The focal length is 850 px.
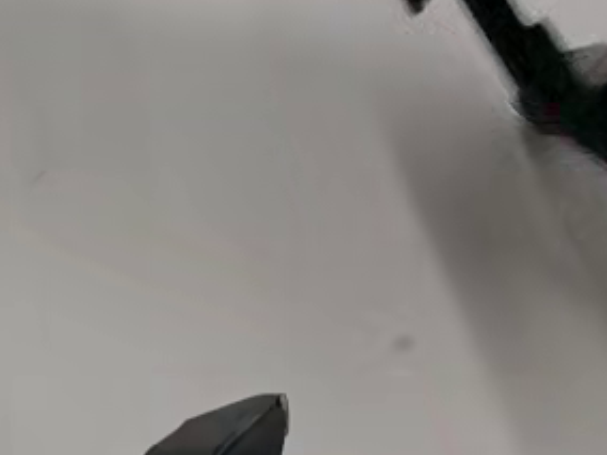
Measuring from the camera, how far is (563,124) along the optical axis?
0.245 metres

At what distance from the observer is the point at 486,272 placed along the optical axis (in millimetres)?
309

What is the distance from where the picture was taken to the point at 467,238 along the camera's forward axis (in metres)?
0.319

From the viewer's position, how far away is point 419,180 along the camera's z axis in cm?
33.5

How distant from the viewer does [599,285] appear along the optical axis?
309 millimetres

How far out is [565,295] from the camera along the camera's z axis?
304 millimetres

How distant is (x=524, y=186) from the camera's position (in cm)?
33.7

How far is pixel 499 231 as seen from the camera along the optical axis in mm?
322

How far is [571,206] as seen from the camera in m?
0.332
